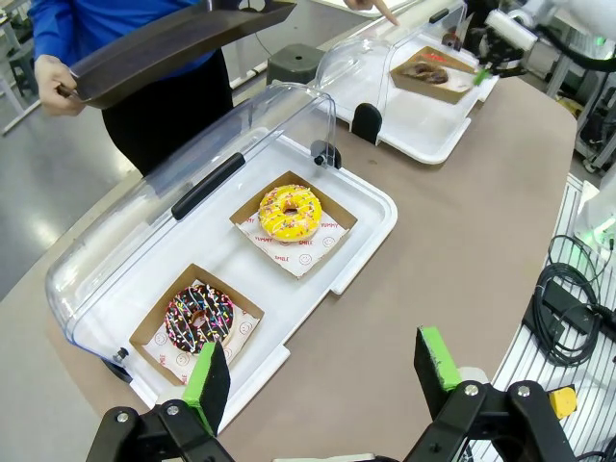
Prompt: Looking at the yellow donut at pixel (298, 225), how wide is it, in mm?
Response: 90 mm

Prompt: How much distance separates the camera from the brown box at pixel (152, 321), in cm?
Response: 43.1 cm

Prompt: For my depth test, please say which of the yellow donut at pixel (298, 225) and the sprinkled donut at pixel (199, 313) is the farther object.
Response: the yellow donut

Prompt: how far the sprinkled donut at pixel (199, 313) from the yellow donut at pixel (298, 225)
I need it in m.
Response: 0.182 m

